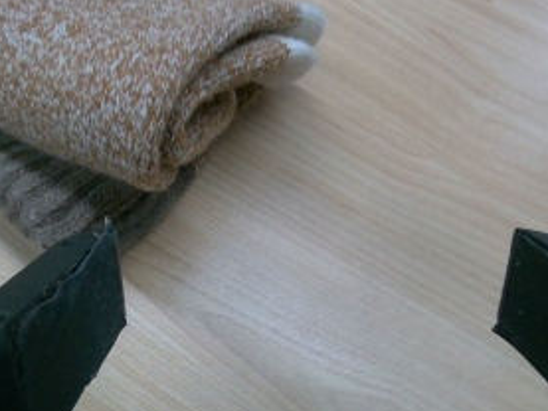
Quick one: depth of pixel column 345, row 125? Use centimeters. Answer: Approximately 22.8 cm.
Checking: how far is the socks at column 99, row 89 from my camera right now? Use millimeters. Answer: Approximately 120 mm.
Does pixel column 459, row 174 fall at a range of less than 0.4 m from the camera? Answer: Yes.
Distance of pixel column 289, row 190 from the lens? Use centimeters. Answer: Approximately 20.5 cm.
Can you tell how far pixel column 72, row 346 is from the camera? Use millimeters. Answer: Approximately 72 mm.
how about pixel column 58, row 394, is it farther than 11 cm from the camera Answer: No.
